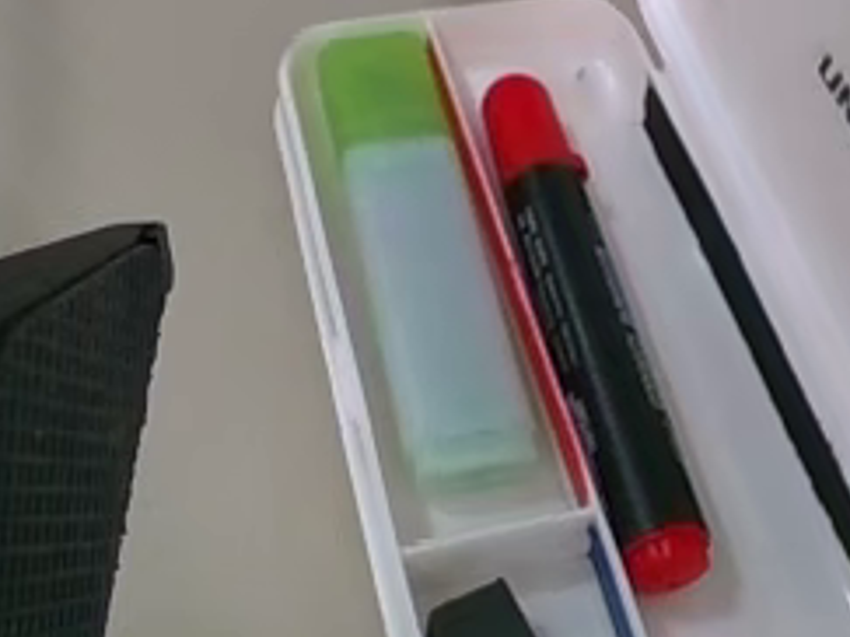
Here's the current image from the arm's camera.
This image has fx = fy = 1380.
Prompt: Width across the red marker at (578, 299), please.
Response: 0.018 metres

Prompt: The black strip at (788, 397) is how far from the camera?
Response: 0.278 metres

